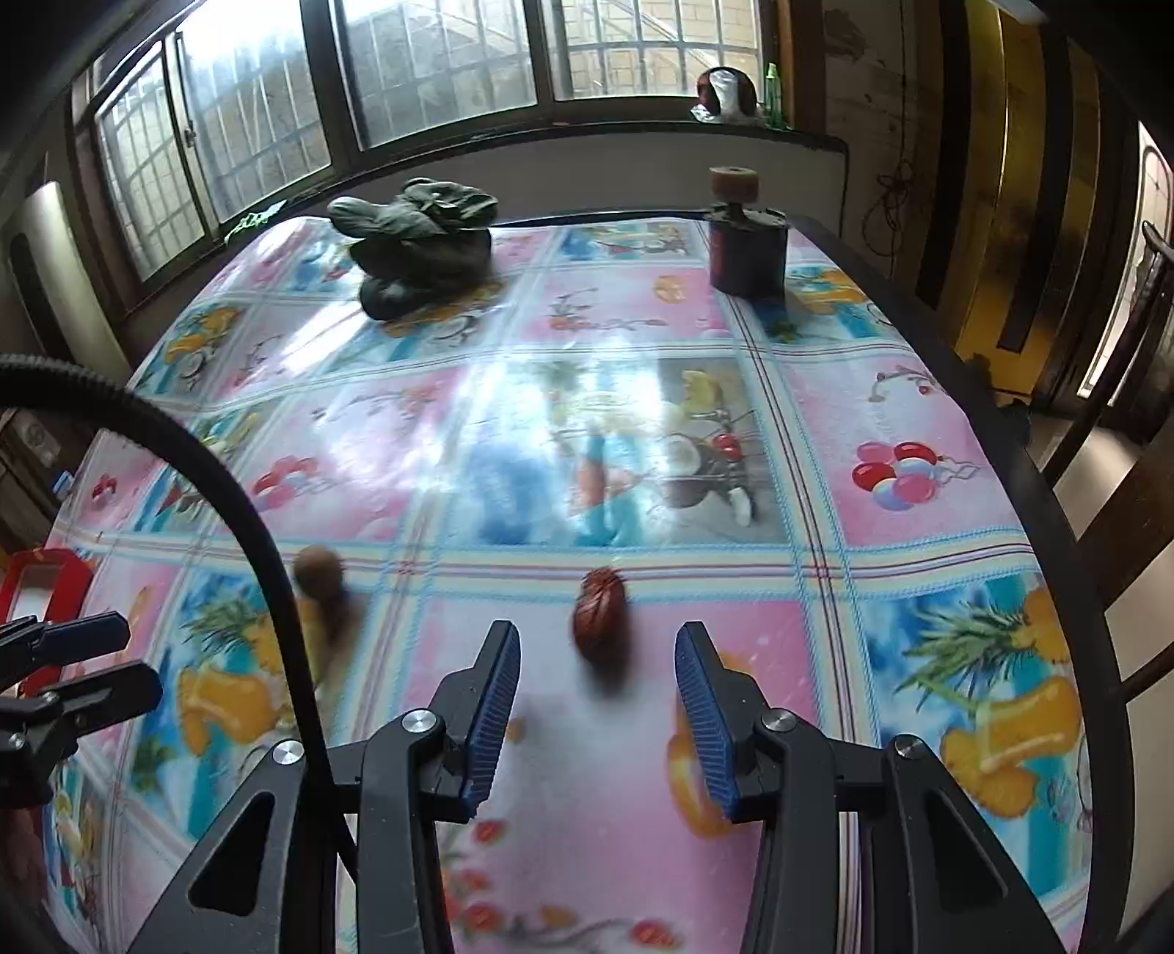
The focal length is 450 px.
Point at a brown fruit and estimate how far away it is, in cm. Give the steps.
Pixel: (601, 607)
Endpoints: (572, 615), (626, 615)
Span in pixels = 626 - 572 = 54 px
True span ≈ 1.6 cm
Distance from the camera = focal length * true span / span in pixels = 450 * 1.6 / 54 = 13.3 cm
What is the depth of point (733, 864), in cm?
9.0
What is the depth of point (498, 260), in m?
0.38
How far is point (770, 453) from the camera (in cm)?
18.0
